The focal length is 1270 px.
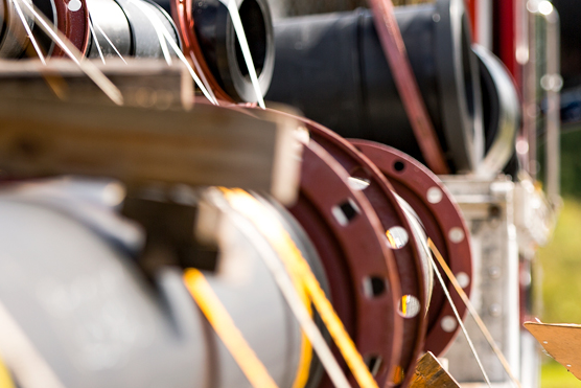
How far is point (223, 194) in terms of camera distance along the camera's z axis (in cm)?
186

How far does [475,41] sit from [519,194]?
3.84ft

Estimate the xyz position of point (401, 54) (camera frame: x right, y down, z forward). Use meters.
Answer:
(0.37, -0.46, 4.18)

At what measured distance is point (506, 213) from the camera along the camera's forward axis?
3809 millimetres

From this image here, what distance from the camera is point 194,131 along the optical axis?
1.44m

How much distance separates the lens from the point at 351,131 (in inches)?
171

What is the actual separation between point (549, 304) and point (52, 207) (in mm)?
19621

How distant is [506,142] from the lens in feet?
16.9

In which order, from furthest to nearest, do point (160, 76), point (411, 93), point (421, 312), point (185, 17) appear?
point (411, 93)
point (185, 17)
point (421, 312)
point (160, 76)

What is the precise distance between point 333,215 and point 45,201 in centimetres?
71

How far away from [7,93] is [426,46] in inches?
111

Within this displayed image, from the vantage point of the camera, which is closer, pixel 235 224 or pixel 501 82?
pixel 235 224

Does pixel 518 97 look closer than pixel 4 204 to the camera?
No

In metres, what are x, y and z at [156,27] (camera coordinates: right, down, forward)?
(-0.35, -0.44, 3.34)

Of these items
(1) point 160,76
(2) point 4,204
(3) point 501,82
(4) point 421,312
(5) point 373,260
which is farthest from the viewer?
(3) point 501,82

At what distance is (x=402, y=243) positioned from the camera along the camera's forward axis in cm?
253

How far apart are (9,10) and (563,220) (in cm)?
2265

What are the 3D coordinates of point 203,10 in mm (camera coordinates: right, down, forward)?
(-236, -495, 3431)

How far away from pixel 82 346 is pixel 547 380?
1471 centimetres

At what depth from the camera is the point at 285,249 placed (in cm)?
189

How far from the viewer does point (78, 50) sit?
2.80 m

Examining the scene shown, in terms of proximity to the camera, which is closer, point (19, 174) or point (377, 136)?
point (19, 174)

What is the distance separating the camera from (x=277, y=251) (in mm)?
1870
